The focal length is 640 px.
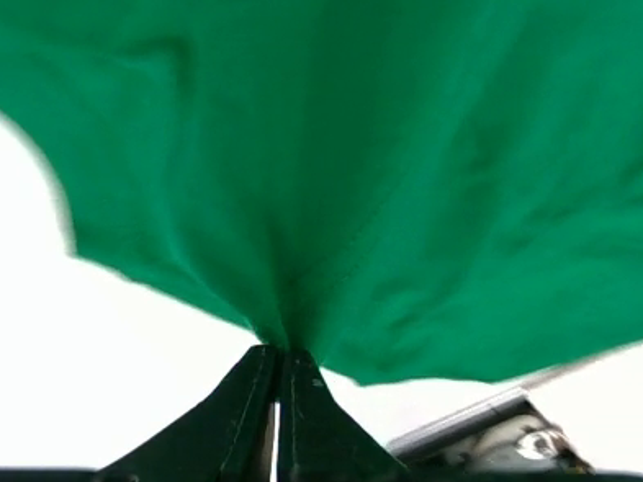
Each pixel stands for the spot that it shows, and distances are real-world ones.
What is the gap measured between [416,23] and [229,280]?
0.382 feet

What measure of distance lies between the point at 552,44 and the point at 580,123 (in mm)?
34

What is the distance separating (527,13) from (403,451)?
264 millimetres

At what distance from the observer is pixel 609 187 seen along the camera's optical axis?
0.25m

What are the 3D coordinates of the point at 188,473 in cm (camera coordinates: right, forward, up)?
(-1.6, 7.4, -2.8)

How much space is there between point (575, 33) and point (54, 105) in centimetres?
16.9

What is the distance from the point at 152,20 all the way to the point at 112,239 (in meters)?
0.09

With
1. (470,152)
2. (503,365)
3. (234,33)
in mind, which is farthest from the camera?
(503,365)

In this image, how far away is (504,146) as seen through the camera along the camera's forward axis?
23.4cm

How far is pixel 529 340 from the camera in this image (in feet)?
1.03

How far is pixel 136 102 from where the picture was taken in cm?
21.0

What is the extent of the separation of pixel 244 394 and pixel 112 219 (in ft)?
0.50

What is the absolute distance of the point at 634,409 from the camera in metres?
0.37

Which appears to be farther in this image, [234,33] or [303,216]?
[303,216]

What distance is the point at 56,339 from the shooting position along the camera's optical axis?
0.28m

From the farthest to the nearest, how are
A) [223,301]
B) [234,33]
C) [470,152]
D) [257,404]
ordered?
[223,301] → [470,152] → [234,33] → [257,404]

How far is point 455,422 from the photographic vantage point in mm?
369

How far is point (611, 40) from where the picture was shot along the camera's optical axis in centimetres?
21.4

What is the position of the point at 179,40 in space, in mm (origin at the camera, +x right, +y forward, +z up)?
(-44, 199, 61)

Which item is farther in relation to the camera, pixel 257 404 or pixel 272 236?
pixel 272 236

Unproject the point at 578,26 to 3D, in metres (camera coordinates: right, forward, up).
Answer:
(0.082, 0.210, 0.068)

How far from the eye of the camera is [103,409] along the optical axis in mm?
324

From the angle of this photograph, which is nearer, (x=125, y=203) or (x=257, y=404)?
(x=257, y=404)
